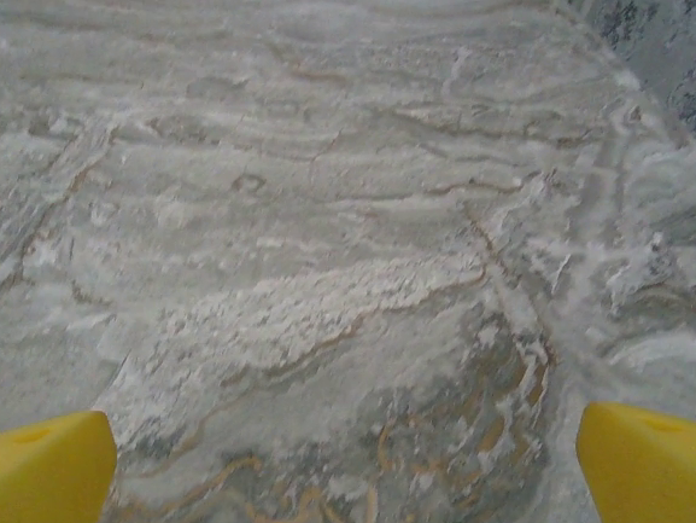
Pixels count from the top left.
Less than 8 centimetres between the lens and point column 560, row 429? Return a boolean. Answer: false
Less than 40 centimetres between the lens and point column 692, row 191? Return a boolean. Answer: true
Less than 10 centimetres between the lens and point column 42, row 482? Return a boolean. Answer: true
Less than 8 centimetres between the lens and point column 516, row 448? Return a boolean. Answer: false
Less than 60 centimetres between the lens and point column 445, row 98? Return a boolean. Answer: true
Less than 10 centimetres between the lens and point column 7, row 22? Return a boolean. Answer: false
